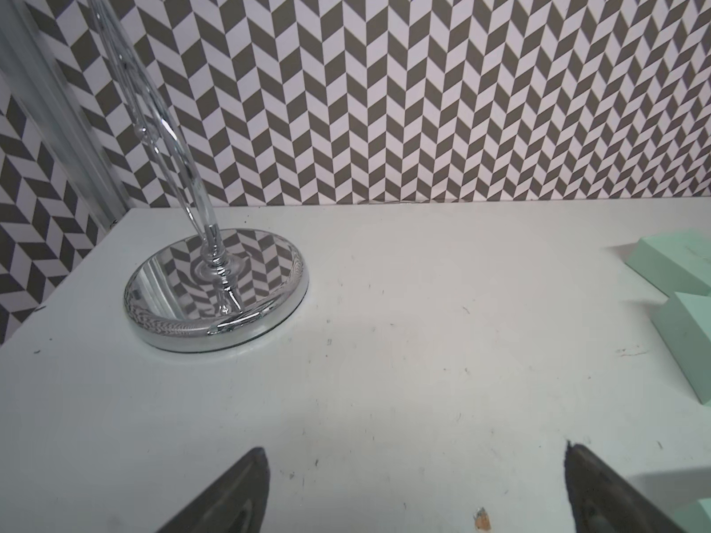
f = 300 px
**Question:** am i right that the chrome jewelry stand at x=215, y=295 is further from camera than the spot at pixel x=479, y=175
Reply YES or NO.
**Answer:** NO

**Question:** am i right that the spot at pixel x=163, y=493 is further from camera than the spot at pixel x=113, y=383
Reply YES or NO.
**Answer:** NO

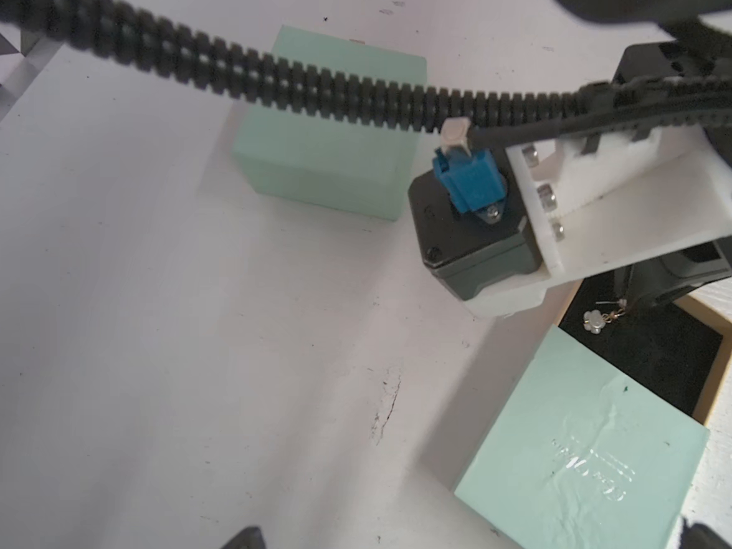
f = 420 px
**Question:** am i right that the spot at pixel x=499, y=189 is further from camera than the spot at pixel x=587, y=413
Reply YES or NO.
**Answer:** NO

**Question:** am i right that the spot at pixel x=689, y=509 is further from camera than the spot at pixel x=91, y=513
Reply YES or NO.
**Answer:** NO

